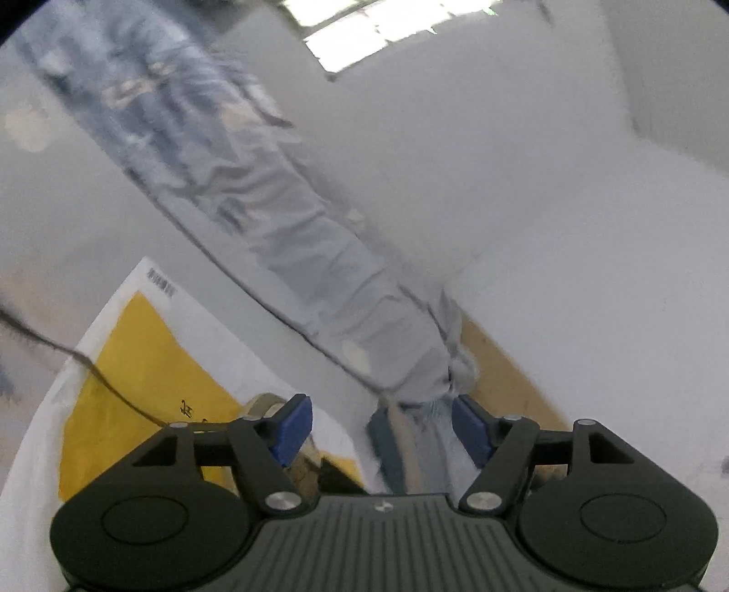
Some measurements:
Identify the one closer to the camera: pixel (153, 123) or pixel (421, 38). Reply in plain English. Pixel (153, 123), it seems.
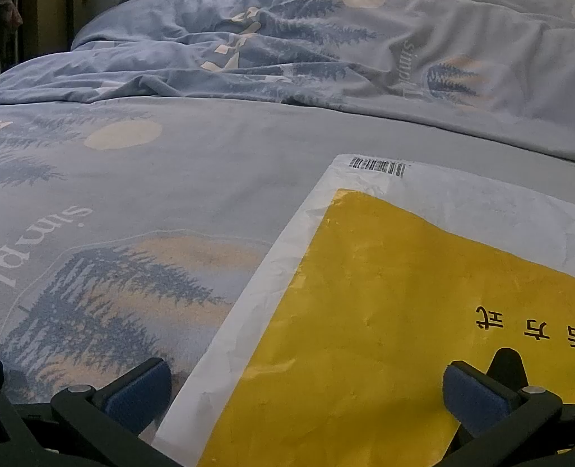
Identify the one closer to the camera: pixel (302, 88) or pixel (281, 16). Reply in plain English. Pixel (302, 88), it seems.
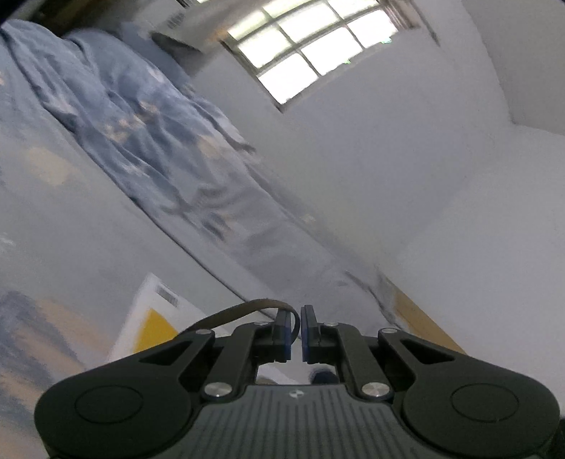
Identify the one closer to the camera: pixel (472, 276) or pixel (506, 172). Reply in plain English. Pixel (472, 276), it seems.
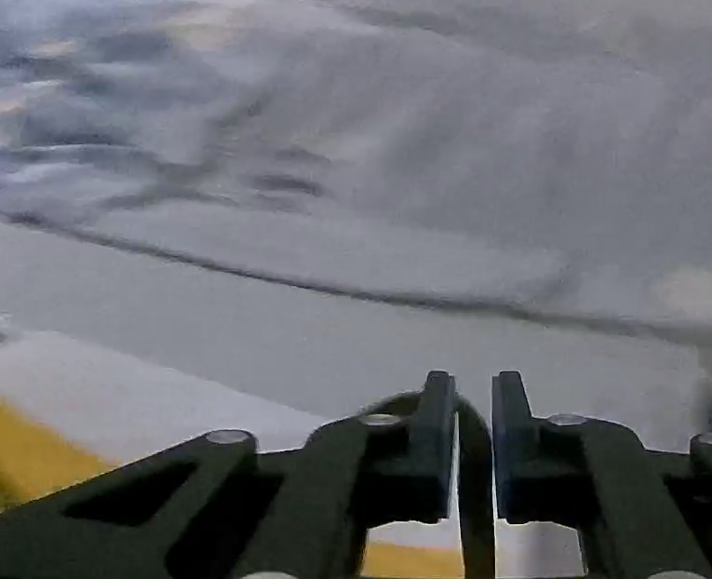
Identify the one closer to the camera: pixel (168, 391) or pixel (42, 233). Reply in plain English. Pixel (168, 391), it seems.
